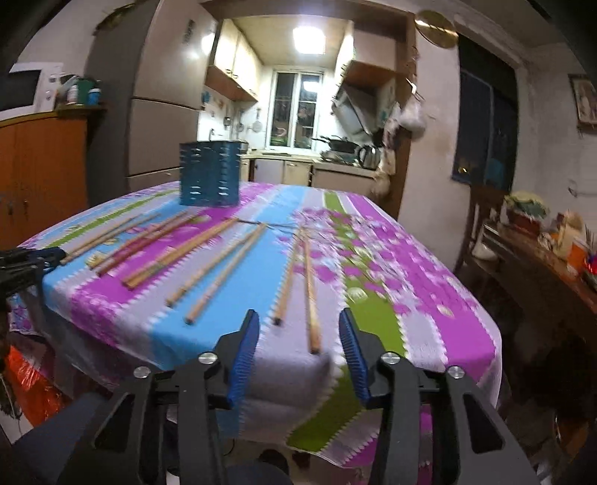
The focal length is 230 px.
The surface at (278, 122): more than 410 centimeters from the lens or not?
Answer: nope
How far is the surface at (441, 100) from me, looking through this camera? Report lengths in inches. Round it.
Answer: Somewhere near 41 inches.
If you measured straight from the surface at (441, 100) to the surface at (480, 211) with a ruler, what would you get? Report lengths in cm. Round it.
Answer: Around 85 centimeters.
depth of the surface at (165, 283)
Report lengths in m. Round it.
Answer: About 0.19 meters from the camera.
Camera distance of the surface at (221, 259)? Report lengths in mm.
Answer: Roughly 246 millimeters.
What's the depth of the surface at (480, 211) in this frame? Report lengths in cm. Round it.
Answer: About 130 centimeters from the camera.
